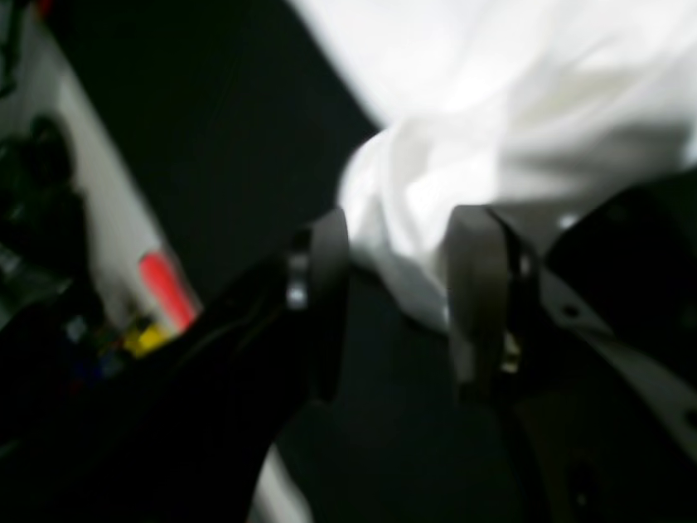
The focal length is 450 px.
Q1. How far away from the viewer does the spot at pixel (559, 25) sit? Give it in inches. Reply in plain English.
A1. In this image, the depth of the spot at pixel (559, 25) is roughly 5.4 inches.

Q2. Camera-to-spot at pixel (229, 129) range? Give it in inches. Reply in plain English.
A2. From the look of it, the spot at pixel (229, 129) is 11.4 inches from the camera.

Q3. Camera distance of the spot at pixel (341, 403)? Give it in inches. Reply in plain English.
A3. Along the camera's viewing axis, the spot at pixel (341, 403) is 10.8 inches out.

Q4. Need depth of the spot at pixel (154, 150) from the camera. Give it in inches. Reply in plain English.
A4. The z-distance from the camera to the spot at pixel (154, 150) is 14.5 inches.

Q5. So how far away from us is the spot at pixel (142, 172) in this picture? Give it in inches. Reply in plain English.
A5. Looking through the camera, the spot at pixel (142, 172) is about 15.6 inches away.

